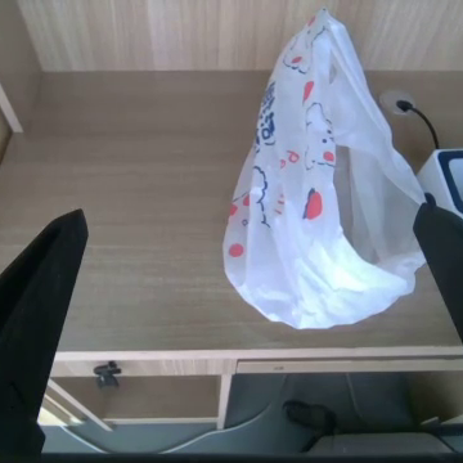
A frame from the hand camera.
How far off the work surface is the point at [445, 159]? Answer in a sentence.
Relative to the work surface, the height of the point at [445, 159] is 6.5 cm.
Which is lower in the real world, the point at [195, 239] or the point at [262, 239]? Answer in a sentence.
Of the point at [195, 239] and the point at [262, 239], the point at [195, 239] is lower.
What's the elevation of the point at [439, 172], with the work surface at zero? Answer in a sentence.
Measured up from the work surface, the point at [439, 172] is at 6.1 cm.
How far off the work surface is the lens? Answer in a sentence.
The camera is 43.4 cm above the work surface.
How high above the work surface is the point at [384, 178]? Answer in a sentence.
Measured up from the work surface, the point at [384, 178] is at 3.3 cm.
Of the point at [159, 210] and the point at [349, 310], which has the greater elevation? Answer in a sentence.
Of the point at [159, 210] and the point at [349, 310], the point at [349, 310] is higher.
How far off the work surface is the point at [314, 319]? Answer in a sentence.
The point at [314, 319] is 4.1 cm above the work surface.
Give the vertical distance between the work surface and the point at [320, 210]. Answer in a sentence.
The point at [320, 210] is 12.8 cm above the work surface.
